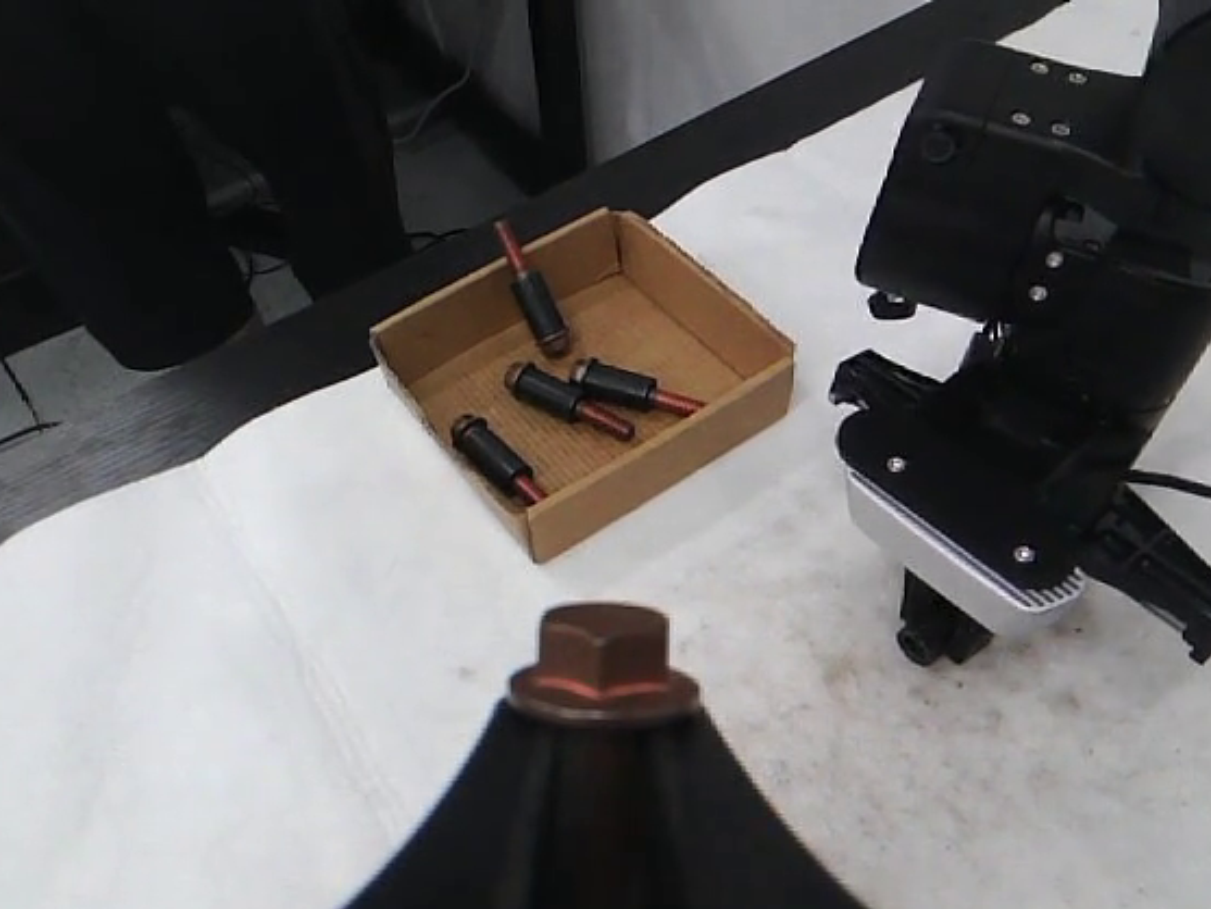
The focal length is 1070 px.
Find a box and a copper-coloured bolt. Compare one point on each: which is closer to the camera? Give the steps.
Box: at (675, 468), depth ≈ 49.9 cm
Copper-coloured bolt: at (605, 662), depth ≈ 10.9 cm
Comparison: 10.9 < 49.9
Closer to the camera: copper-coloured bolt
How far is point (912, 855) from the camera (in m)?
0.392
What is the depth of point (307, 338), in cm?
60.8
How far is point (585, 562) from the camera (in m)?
0.488
